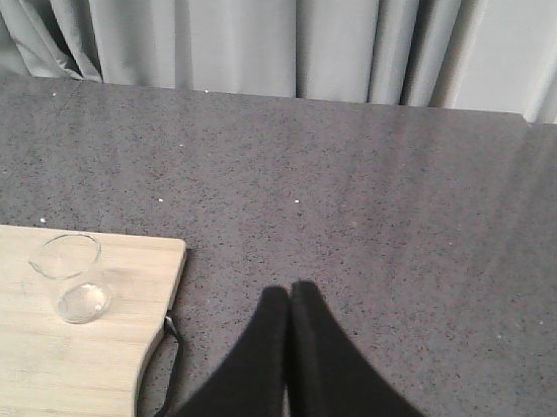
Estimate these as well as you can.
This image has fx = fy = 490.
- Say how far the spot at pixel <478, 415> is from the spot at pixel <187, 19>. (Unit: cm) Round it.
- Approximately 61 centimeters
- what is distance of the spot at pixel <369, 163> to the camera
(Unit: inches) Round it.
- Approximately 25 inches
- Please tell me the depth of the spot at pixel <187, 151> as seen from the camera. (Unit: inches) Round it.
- Approximately 25 inches
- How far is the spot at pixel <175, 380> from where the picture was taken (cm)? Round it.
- Approximately 40 centimeters
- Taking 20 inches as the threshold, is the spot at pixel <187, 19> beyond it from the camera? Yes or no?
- Yes
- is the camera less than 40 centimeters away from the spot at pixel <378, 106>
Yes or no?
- No
